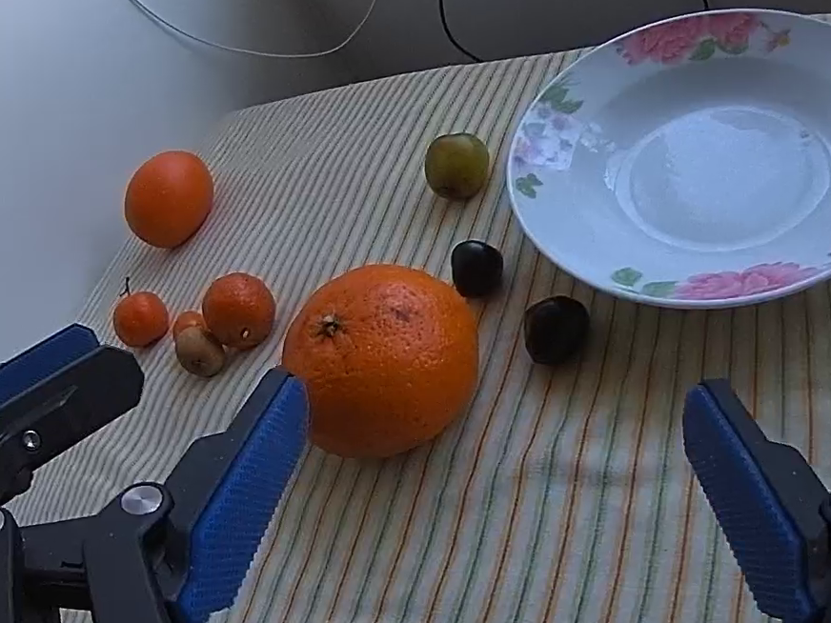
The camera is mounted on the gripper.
Question: I need the actual distance from the empty floral plate at pixel <719, 154> to the big orange at pixel <381, 359>, not the on-screen one.
Answer: approx. 168 millimeters

Question: Ignore everything else; how wide is the green fruit at pixel <457, 166>?
Answer: approx. 34 millimeters

Question: depth check: the empty floral plate at pixel <719, 154> vs the big orange at pixel <381, 359>, which is farther
Answer: the empty floral plate

